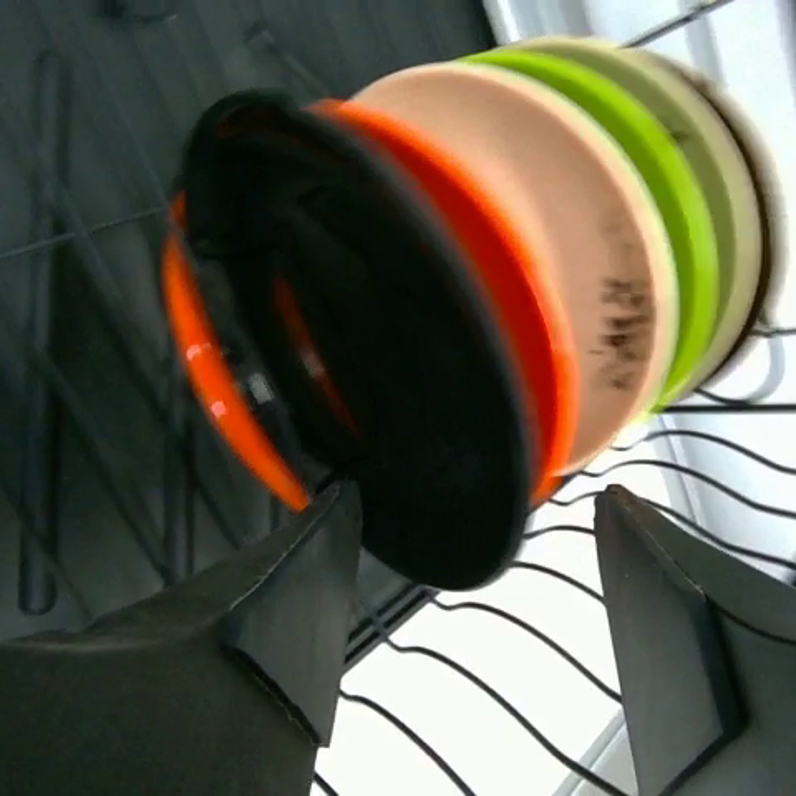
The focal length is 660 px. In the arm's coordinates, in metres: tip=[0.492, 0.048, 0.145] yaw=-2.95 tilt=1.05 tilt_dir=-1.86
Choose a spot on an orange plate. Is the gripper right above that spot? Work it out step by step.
Orange plate: pixel (528, 302)
Spot straight below the gripper: (287, 472)
Gap right in the picture: about 0.020 m
Gap up in the picture: about 0.048 m
Picture right, in the arm's axes = (cos(yaw), sin(yaw)) = (cos(-2.95), sin(-2.95)) = (-0.982, -0.190)
Picture up, in the arm's axes = (-sin(yaw), cos(yaw)) = (0.190, -0.982)
Move = gap right * picture right + gap up * picture up = 0.020 * (-0.982, -0.190) + 0.048 * (0.190, -0.982) = (-0.011, -0.051) m
New position = tip + move = (0.492, 0.048) + (-0.011, -0.051) = (0.481, -0.003) m
Distance to move = sqrt((-0.011)^2 + (-0.051)^2) = 0.052 m
Lined up (within 0.02 m)? 0.052 >= 0.02, so no
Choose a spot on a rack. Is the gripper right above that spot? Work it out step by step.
Rack: pixel (77, 98)
Spot straight below the gripper: (287, 472)
Gap right in the picture: about -0.062 m
Gap up in the picture: about 0.130 m
Picture right, in the arm's axes = (cos(yaw), sin(yaw)) = (cos(-2.95), sin(-2.95)) = (-0.982, -0.190)
Picture up, in the arm's axes = (-sin(yaw), cos(yaw)) = (0.190, -0.982)
Move = gap right * picture right + gap up * picture up = -0.062 * (-0.982, -0.190) + 0.130 * (0.190, -0.982) = (0.086, -0.116) m
New position = tip + move = (0.492, 0.048) + (0.086, -0.116) = (0.578, -0.068) m
Distance to move = sqrt(0.086^2 + (-0.116)^2) = 0.144 m
Lined up (within 0.02 m)? 0.144 >= 0.02, so no
